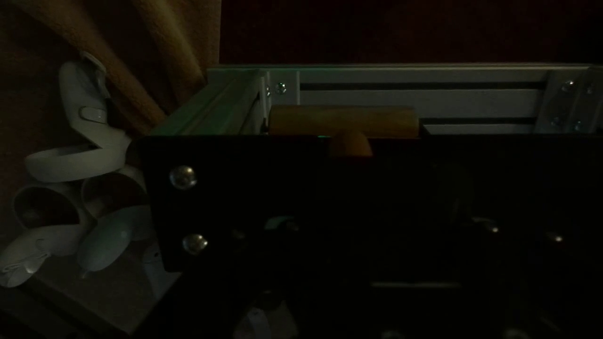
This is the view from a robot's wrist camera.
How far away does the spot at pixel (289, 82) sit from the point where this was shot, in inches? Approximately 14.5 inches.
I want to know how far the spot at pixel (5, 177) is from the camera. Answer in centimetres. The camera is 44.5 centimetres from the spot at pixel (5, 177).
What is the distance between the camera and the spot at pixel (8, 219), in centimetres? Maybe 47.2 centimetres.
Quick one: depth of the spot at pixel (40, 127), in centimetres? Roughly 41.9 centimetres.
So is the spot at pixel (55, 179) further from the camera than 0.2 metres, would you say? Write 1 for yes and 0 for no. 1
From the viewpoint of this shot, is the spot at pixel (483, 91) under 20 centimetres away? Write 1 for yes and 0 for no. 0
